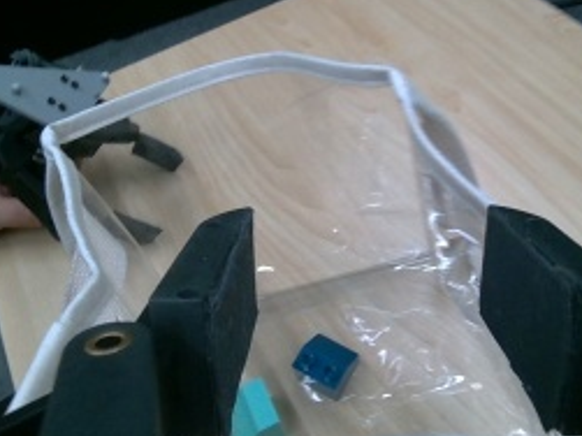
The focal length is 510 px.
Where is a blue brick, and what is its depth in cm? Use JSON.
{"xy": [323, 362], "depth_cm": 31.4}
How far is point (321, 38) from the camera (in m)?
0.53
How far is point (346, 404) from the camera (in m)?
0.32
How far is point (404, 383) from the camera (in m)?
0.33
